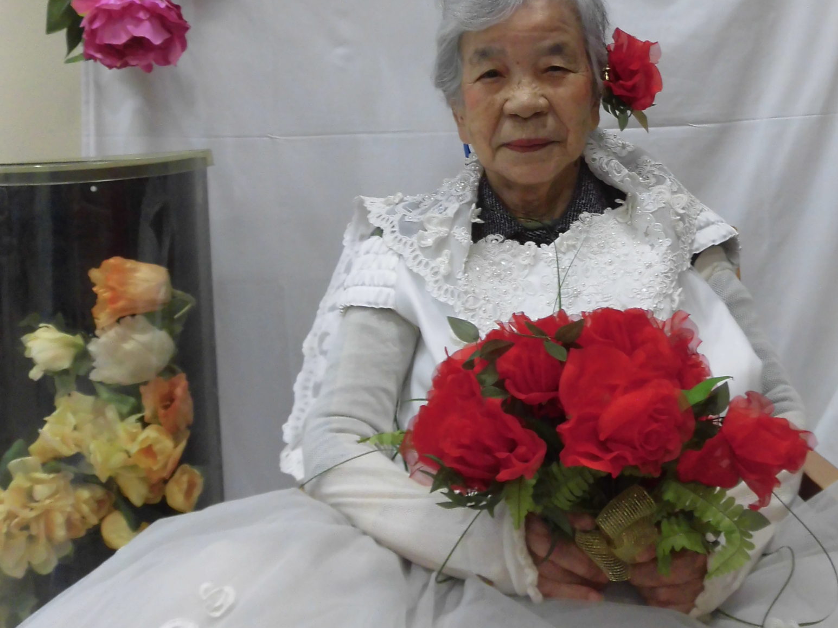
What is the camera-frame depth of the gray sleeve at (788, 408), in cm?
93.5
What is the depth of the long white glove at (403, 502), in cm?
91.5
